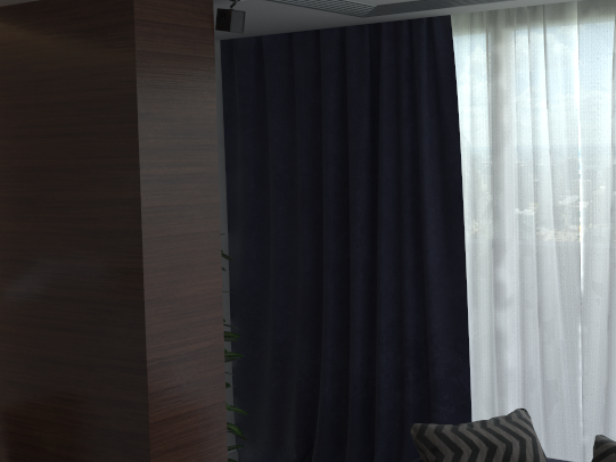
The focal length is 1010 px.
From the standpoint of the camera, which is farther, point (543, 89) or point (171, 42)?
point (543, 89)

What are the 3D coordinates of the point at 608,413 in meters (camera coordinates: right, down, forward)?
(1.42, 0.87, 4.68)

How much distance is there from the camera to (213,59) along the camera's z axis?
4.41 metres

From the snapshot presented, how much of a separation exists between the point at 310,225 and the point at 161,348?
64.9 inches

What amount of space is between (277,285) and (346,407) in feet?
2.63

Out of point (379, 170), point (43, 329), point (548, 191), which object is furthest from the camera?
point (379, 170)

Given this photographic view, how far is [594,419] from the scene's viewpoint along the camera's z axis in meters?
4.79

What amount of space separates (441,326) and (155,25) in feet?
6.99

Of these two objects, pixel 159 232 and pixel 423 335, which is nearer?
pixel 159 232

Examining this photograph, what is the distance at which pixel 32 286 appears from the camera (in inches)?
180

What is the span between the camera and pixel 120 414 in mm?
4278

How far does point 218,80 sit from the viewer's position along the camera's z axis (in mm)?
5947

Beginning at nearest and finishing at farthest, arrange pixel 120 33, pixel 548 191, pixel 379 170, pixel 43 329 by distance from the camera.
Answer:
pixel 120 33, pixel 43 329, pixel 548 191, pixel 379 170

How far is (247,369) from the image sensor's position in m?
6.03

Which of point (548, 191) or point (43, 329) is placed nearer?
point (43, 329)

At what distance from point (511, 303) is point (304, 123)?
1537 millimetres

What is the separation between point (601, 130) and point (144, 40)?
2.13 metres

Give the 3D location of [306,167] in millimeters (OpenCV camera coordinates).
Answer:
(-4, -353, 5626)

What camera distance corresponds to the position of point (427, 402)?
534cm

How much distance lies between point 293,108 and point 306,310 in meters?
1.14

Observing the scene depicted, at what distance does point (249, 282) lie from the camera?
5956mm

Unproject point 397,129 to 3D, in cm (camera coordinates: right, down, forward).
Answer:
(47, -54, 526)

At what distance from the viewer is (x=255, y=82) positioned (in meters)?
5.83
